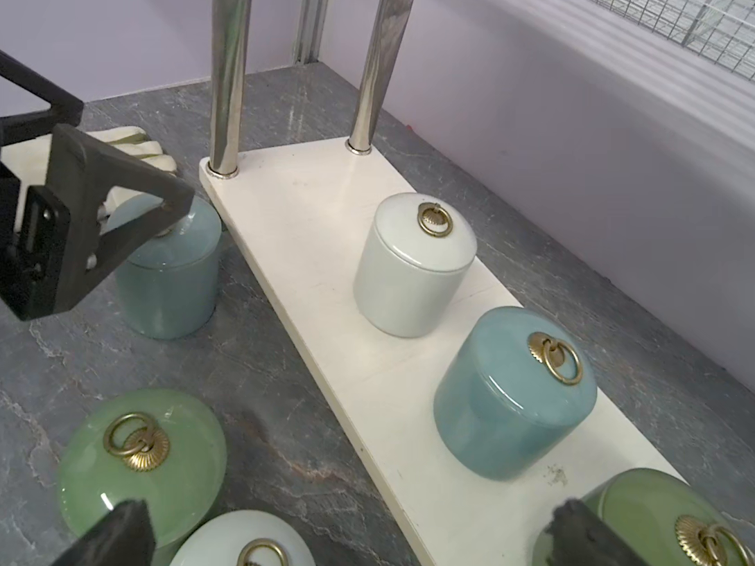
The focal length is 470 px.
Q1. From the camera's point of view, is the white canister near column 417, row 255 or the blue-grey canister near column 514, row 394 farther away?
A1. white canister

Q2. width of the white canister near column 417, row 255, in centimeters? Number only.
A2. 6.9

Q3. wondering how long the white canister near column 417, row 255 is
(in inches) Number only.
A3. 3.9

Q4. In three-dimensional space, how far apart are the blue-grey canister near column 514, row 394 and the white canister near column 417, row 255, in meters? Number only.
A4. 0.100

